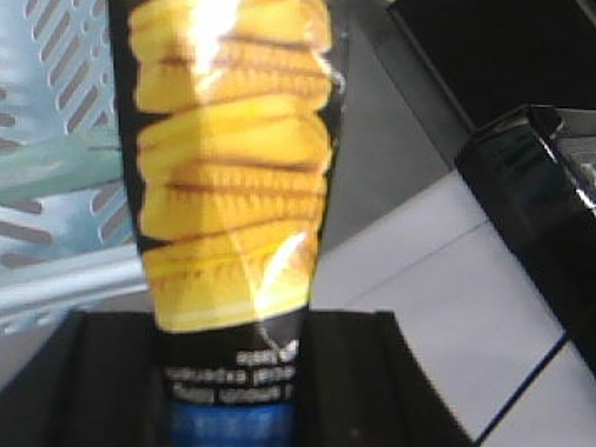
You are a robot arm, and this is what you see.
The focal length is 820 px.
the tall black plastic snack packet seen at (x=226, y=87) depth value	87mm
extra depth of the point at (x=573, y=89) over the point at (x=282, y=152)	2046mm
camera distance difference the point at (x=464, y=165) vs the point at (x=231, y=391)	623mm
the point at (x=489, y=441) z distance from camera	725mm
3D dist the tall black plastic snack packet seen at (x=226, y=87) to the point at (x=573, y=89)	2193mm
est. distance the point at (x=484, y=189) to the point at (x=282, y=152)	654mm
